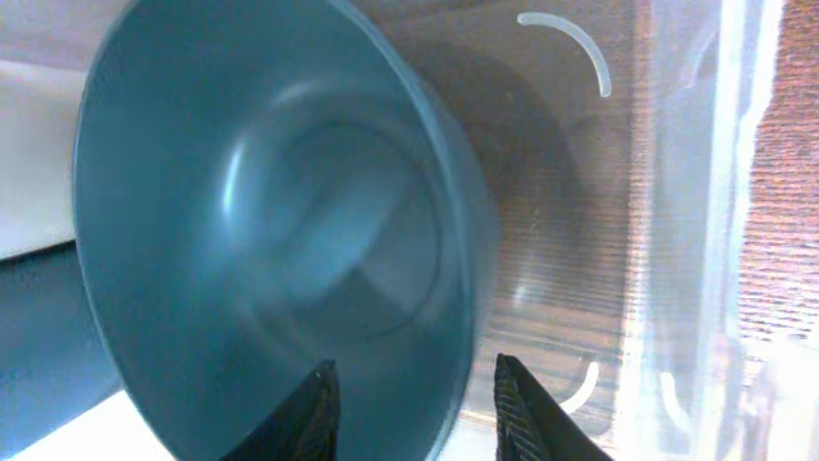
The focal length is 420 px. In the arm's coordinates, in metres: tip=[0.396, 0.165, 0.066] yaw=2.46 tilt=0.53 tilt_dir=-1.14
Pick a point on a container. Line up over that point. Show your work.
Container: pixel (607, 96)
Going straight down, the gripper lands at: (497, 286)
Error right in the image ≈ 0.033 m
Error up in the image ≈ 0.068 m
Image right, in the arm's axes = (cos(yaw), sin(yaw)) = (cos(2.46), sin(2.46)) = (-0.777, 0.630)
Image up, in the arm's axes = (-sin(yaw), cos(yaw)) = (-0.630, -0.777)
Move = error right × image right + error up × image up = 0.033 × (-0.777, 0.630) + 0.068 × (-0.630, -0.777) = (-0.068, -0.032) m
Target = tip + move = (0.396, 0.165) + (-0.068, -0.032) = (0.328, 0.133) m
Length of the move = √((-0.068)² + (-0.032)²) = 0.075 m
Lined up before the move (within 0.02 m)? 0.075 ≥ 0.02, so no
